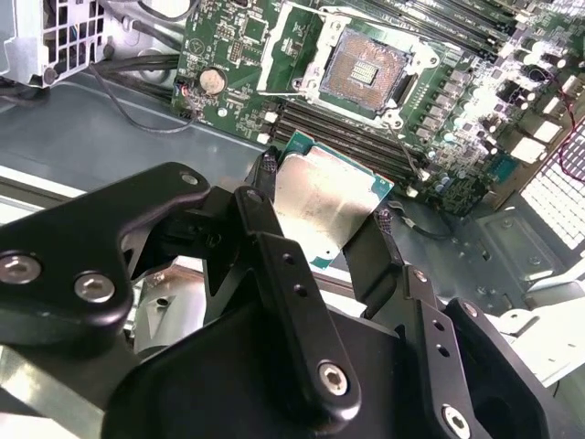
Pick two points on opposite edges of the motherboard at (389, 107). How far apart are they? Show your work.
Actual size ≈ 32.5 cm
Edge pixels: (174, 107), (567, 107)
Apparent size = 567 - 174 = 393 px
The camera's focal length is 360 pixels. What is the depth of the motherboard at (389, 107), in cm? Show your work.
Distance from the camera = focal length * actual size / apparent size = 360 * 32.5 / 393 = 29.8 cm
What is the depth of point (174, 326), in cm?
41.3
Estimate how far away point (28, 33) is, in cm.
21.0
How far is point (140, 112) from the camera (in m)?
0.300
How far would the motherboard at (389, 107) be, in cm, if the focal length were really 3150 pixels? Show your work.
Distance from the camera = focal length * actual size / apparent size = 3150 * 32.5 / 393 = 260.5 cm
